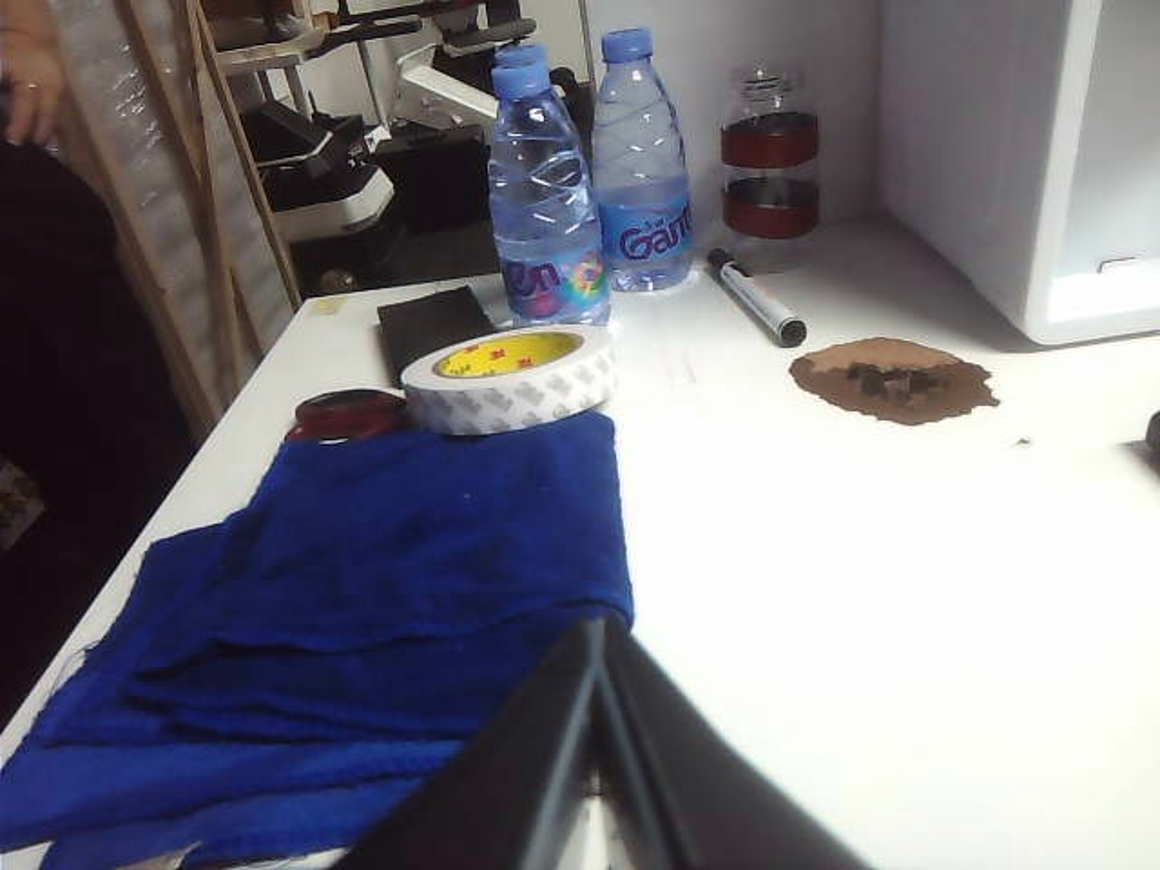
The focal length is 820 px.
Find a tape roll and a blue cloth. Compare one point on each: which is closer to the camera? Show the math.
Tape roll: pixel (521, 379), depth: about 40.1 cm
Blue cloth: pixel (309, 651), depth: about 31.4 cm
Comparison: 31.4 < 40.1
Answer: blue cloth
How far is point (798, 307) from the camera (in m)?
0.528
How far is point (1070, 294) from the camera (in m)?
0.440
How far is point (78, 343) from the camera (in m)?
0.780
